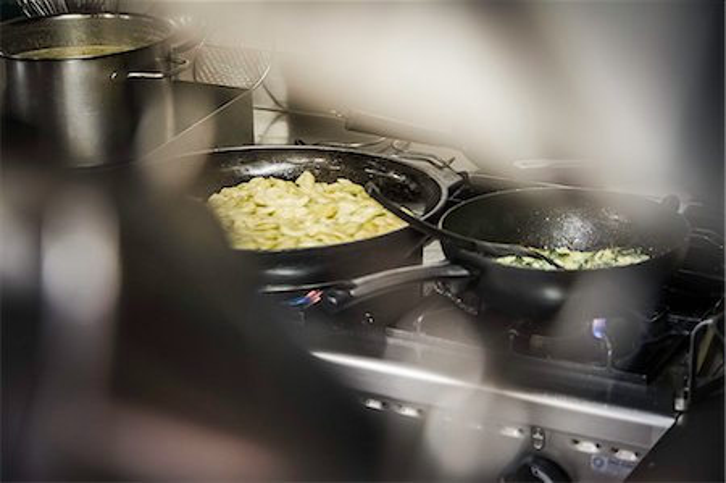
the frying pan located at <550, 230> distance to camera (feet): 6.9
